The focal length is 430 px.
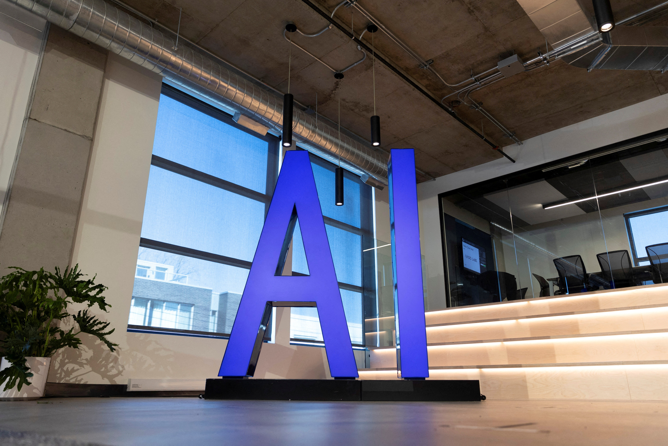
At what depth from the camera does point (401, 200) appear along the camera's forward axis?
348cm

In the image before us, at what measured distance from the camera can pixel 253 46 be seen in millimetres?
5500

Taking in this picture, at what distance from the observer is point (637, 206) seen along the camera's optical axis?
6.46 meters

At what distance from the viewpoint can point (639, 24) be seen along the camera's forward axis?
516cm

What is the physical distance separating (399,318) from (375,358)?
2850 mm

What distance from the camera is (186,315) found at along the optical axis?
5148 millimetres

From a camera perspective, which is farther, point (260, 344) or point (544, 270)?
point (544, 270)

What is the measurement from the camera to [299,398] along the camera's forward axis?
10.2ft

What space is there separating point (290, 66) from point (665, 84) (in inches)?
214

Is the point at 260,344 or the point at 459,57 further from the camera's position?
the point at 459,57

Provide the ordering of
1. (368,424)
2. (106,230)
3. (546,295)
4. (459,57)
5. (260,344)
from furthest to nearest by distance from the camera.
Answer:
(546,295), (459,57), (106,230), (260,344), (368,424)

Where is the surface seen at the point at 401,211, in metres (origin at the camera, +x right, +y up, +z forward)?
(0.55, 0.09, 3.48)

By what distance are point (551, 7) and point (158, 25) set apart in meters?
4.31

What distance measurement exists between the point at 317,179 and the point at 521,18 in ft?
12.1

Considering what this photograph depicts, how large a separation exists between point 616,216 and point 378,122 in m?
4.57

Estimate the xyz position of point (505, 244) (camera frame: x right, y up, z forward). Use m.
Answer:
(3.06, -0.39, 7.67)

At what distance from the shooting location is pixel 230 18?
5086 mm

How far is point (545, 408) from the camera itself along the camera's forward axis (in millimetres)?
2066

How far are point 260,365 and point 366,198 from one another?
3.74 meters

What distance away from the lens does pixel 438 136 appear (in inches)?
292

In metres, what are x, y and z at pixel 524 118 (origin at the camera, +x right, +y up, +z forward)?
(3.17, 1.73, 7.14)

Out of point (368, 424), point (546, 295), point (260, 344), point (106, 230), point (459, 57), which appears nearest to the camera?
point (368, 424)

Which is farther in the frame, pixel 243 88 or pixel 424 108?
pixel 424 108
